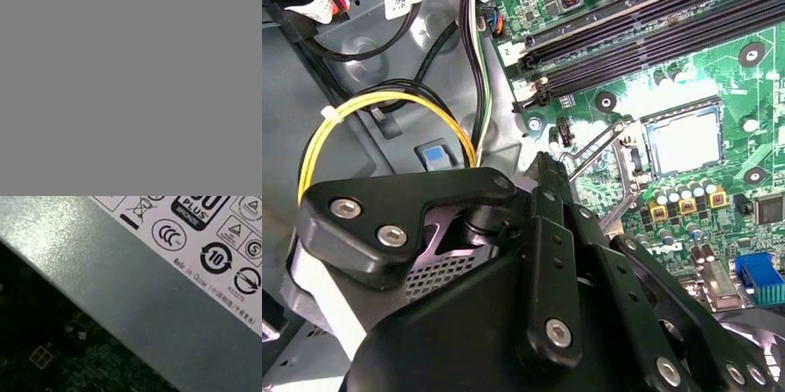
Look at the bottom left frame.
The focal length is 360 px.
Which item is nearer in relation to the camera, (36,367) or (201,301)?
(201,301)

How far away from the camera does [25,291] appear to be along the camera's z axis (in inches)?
8.72

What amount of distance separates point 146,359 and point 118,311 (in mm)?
12

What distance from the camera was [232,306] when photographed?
2.94 inches

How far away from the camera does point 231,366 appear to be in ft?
0.241

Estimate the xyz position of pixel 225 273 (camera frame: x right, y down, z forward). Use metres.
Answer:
(0.020, -0.004, 0.075)

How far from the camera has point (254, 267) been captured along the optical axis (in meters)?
0.075

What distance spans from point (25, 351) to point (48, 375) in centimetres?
1.9

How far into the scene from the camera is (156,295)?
7.6cm

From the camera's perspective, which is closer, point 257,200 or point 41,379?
point 257,200

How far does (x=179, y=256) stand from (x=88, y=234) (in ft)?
0.065

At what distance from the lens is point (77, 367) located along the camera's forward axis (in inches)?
8.52

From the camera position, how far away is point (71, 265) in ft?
0.254

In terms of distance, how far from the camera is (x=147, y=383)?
0.702 ft

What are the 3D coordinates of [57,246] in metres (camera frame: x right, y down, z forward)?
(-0.015, -0.010, 0.078)

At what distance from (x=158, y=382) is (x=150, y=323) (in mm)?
146

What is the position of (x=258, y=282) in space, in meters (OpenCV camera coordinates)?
(0.027, -0.002, 0.075)

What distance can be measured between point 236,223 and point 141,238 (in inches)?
0.83

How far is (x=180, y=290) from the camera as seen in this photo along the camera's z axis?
76mm
